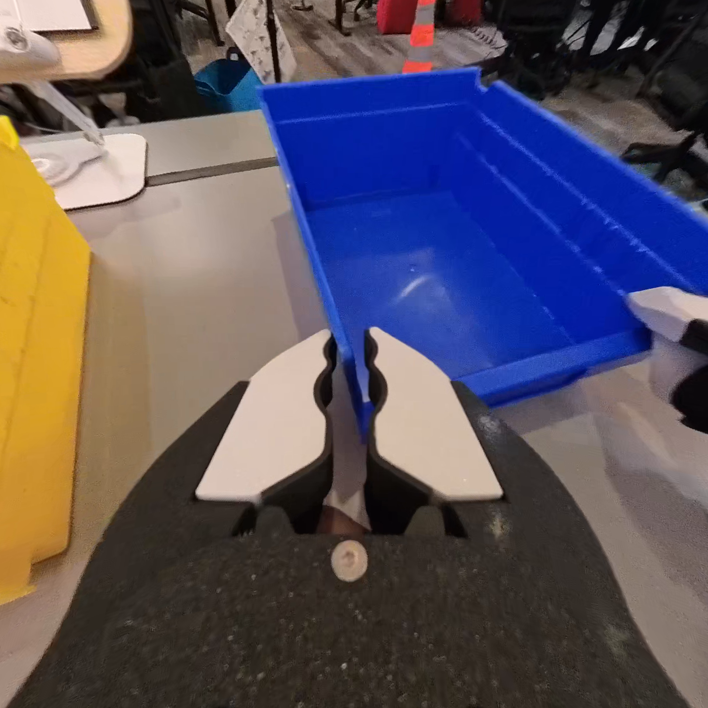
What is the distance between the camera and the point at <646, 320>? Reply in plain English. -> From the lens, the point at <646, 320> is about 169 mm away.
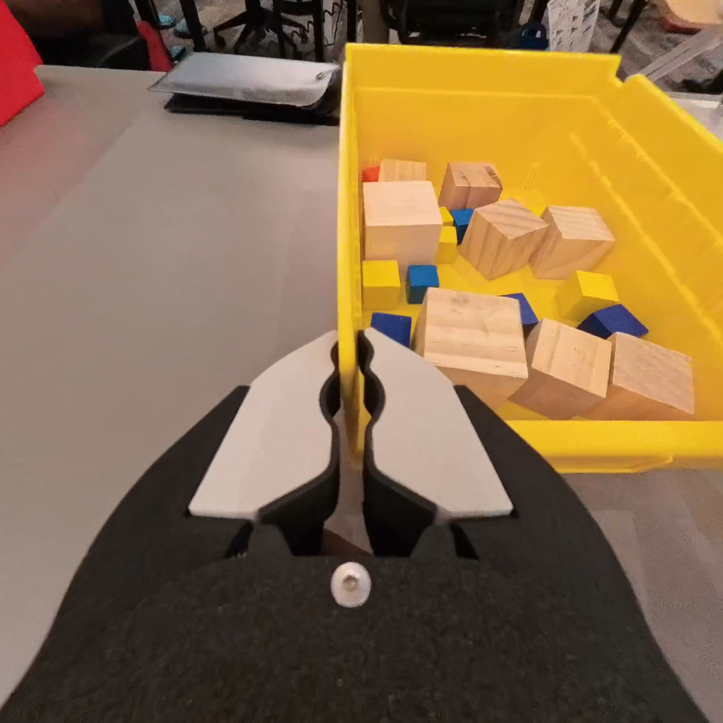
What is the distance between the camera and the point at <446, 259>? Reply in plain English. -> From the lens, the point at <446, 259> is about 261 mm away.
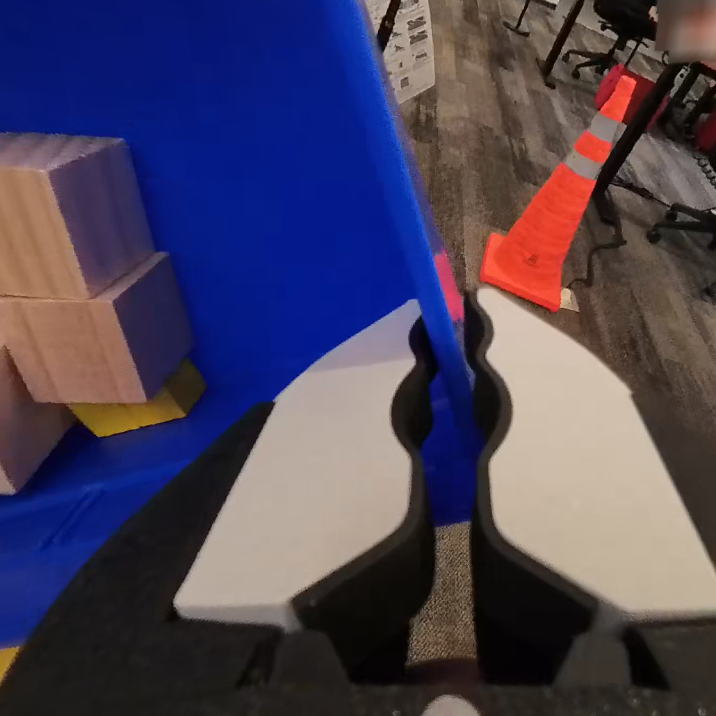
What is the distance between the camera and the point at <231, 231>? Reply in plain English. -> From the lens, the point at <231, 231> is about 191 mm away.
